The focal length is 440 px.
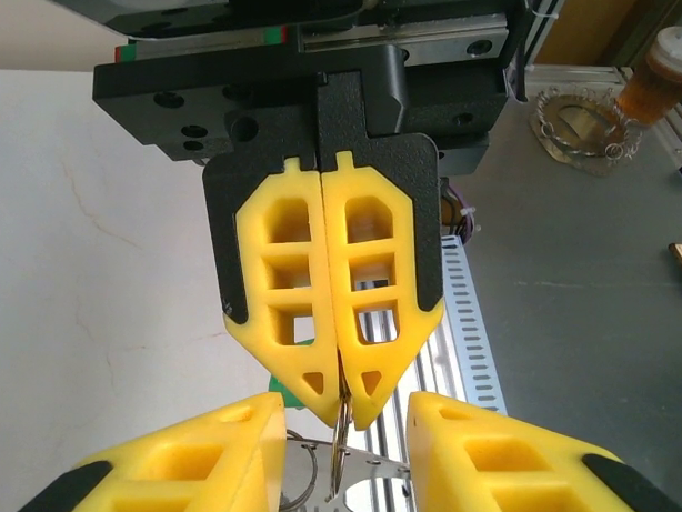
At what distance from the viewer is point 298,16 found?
3.96 inches

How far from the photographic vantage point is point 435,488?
0.069m

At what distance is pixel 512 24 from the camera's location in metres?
0.102

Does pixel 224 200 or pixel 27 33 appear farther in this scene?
pixel 27 33

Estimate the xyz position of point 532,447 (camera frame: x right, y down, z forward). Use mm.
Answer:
(30, 30, 68)

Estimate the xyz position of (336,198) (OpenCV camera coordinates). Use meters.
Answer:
(-0.001, -0.013, 0.097)

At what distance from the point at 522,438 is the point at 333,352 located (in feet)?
0.147

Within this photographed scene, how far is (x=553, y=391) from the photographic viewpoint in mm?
462

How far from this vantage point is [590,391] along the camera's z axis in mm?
466

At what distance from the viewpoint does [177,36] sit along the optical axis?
3.99 inches

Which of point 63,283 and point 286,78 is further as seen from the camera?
point 63,283

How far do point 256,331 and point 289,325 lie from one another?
13 mm

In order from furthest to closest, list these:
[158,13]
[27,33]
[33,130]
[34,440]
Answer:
1. [27,33]
2. [33,130]
3. [34,440]
4. [158,13]

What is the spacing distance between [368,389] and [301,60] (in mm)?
78

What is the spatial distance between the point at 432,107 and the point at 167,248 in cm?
45.3

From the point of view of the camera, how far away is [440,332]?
1.592 ft

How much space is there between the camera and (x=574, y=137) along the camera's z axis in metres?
0.670

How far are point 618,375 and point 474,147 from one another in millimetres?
461

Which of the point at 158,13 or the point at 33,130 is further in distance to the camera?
the point at 33,130

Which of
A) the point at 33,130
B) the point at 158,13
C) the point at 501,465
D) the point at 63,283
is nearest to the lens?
the point at 501,465

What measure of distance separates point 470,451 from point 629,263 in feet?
1.979

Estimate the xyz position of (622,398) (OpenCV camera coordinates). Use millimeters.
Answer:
(301, 152, 465)

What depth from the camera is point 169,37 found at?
0.334 ft
